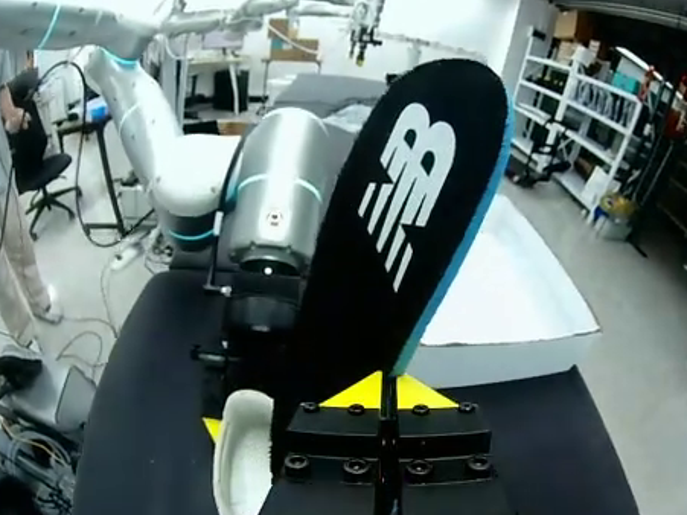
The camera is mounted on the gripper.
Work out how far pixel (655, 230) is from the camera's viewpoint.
Roughly 2.839 m.

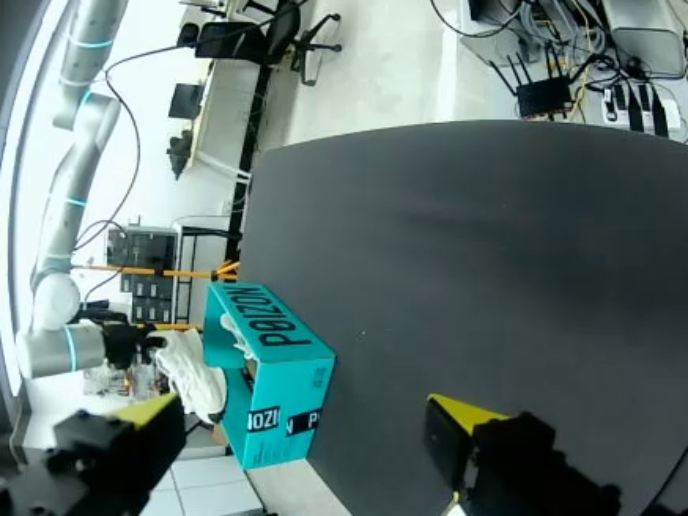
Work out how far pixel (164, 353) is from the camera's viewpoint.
Roughly 0.620 m.

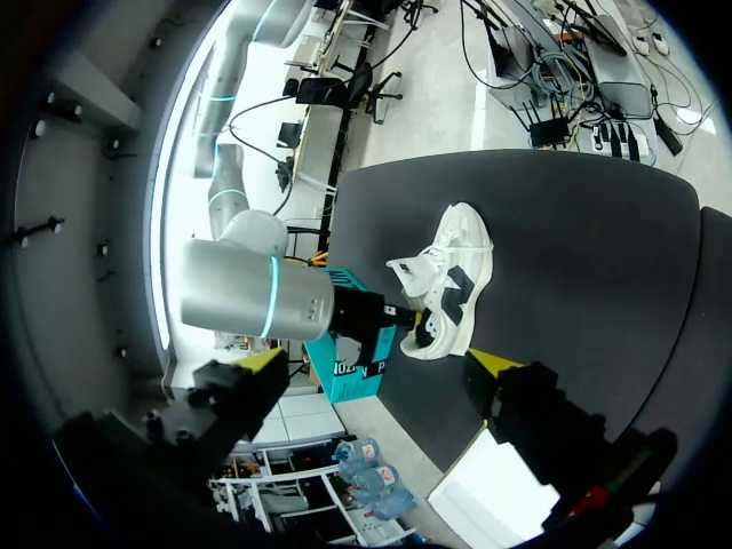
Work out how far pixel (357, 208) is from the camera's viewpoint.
Roughly 0.877 m.

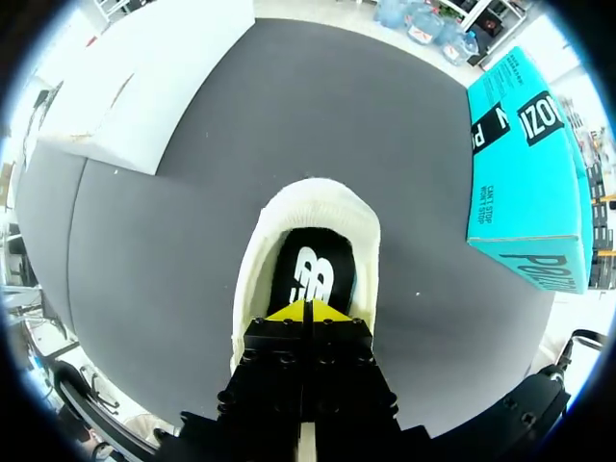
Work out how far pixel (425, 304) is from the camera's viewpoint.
Roughly 0.187 m.

